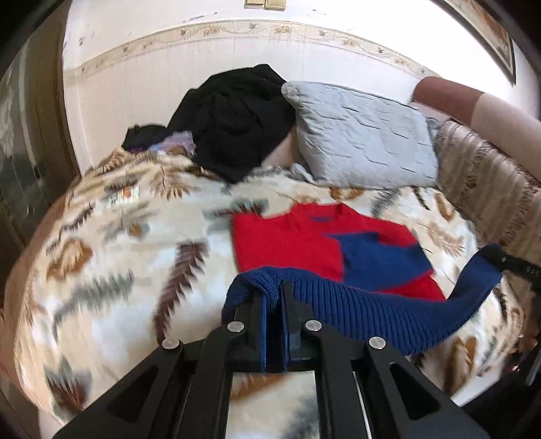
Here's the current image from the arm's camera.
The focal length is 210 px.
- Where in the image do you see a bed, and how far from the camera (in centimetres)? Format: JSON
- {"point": [101, 263], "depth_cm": 30.0}
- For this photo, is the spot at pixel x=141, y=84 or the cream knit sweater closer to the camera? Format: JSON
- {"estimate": null}
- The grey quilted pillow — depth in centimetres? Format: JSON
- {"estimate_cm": 52.9}
